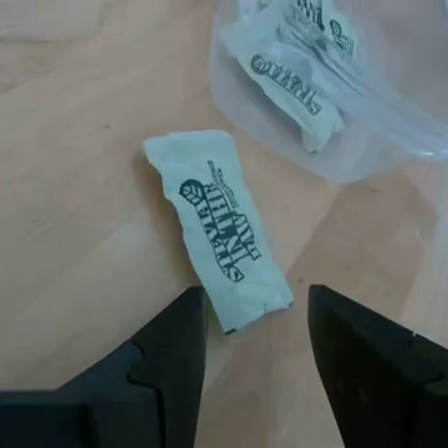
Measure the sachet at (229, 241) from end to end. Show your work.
Real span ≈ 5.7 cm
Edges: (183, 132), (261, 317)
Apparent span = √((261 - 183)² + (317 - 132)²) = 201 px
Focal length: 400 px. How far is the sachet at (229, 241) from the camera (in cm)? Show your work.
Depth = focal length · real span / apparent span = 400 · 5.7 / 201 = 11.3 cm
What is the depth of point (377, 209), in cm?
16.0
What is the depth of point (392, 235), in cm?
16.0
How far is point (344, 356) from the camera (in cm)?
8.3
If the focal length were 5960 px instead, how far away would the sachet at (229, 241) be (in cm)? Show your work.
Depth = focal length · real span / apparent span = 5960 · 5.7 / 201 = 169.0 cm
